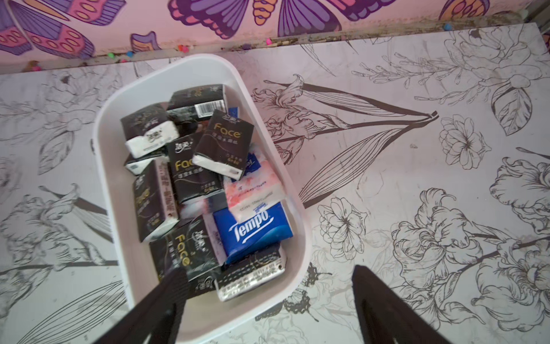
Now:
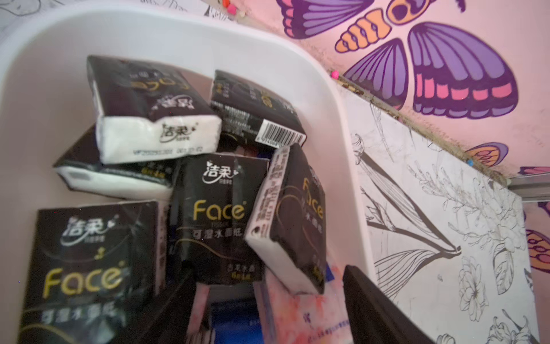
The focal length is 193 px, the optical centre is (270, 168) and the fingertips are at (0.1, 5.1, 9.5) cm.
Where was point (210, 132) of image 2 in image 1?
[169, 129]
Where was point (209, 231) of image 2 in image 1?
[185, 173]
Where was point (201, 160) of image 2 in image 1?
[173, 143]
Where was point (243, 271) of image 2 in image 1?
[209, 186]
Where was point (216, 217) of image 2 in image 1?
[187, 165]
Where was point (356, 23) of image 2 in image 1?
[255, 0]
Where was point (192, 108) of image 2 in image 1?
[156, 122]
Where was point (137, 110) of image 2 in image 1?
[137, 133]
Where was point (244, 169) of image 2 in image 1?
[194, 139]
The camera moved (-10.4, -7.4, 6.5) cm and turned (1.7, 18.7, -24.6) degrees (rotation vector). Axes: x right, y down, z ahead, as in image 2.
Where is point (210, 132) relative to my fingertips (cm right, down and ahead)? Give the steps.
Same point in image 1: (169, 129)
Lens distortion: small
Without the rotation = (169, 129) rotated by (-1.7, -18.7, 24.6) degrees = (106, 63)
Disparity in x = 106 − 210 = -104 px
Pixels from centre = 106 − 270 = -164 px
Depth = (focal length × move right − pixels from centre × move ahead) ÷ disparity = (193 × (-10.4) − (-164) × 6.5) ÷ (-104) = (-2007.2 − (-1066)) ÷ (-104) = -941.2 ÷ (-104) = 9.1 cm
Right of the camera = (x − centre x) × depth ÷ focal length = (210 − 270) × 9.1 ÷ 193 = -2.8 cm
Down from the camera = (y − centre y) × depth ÷ focal length = (132 − 168) × 9.1 ÷ 193 = -1.7 cm
From the fingertips = (right, down, depth) − fingertips = (-2.8, -1.7, 9.1) − (0.1, 5.1, 9.5) = (-2.9, -6.8, -0.4) cm
If I closed now, would that point be between the fingertips? no
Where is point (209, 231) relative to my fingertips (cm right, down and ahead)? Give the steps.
Same point in image 1: (185, 173)
Lens distortion: small
Without the rotation = (185, 173) rotated by (-1.7, -18.7, 24.6) degrees = (102, 121)
Disparity in y = 121 − 231 = -110 px
Pixels from centre = 121 − 168 = -47 px
Depth = (focal length × move down − pixels from centre × move ahead) ÷ disparity = (193 × (-7.4) − (-47) × 6.5) ÷ (-110) = (-1428.2 − (-305.5)) ÷ (-110) = -1122.7 ÷ (-110) = 10.2 cm
Right of the camera ≈ -3.2 cm
Down from the camera ≈ 3.1 cm
From the fingertips = (right, down, depth) − fingertips = (-3.2, 3.1, 10.2) − (0.1, 5.1, 9.5) = (-3.3, -2.0, 0.7) cm
If I closed now, would that point be between the fingertips? maybe
